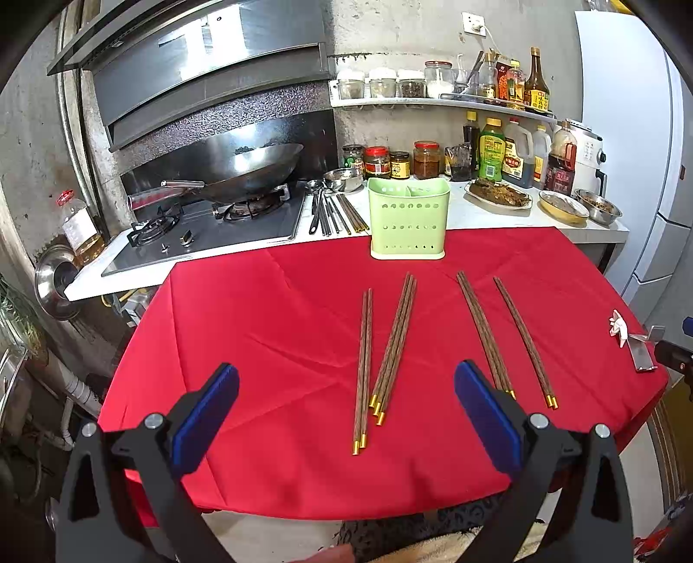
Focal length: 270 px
How far away from the viewer does the spot at pixel x=396, y=315 sit? A rough figure will do.
Answer: ~384 millimeters
How far away from the viewer does the spot at pixel x=240, y=222 sit? A rough figure will do.
Answer: ~681 millimeters
How far away from the viewer does the spot at pixel x=316, y=216 sit? A rough figure will do.
Answer: ~671 millimeters
How far away from the viewer does the spot at pixel x=348, y=436 sit? A rough figure will do.
Answer: ~263 millimeters
How far away from the viewer does the spot at pixel x=375, y=237 sit? A rough figure will do.
Answer: ~478 millimeters
How far away from the viewer does the spot at pixel x=364, y=427 sit? A rough figure will do.
Answer: ~265 millimeters
I want to know how far the spot at pixel x=191, y=340 is from the camera. A rough figure will do.
Answer: ~387 millimeters
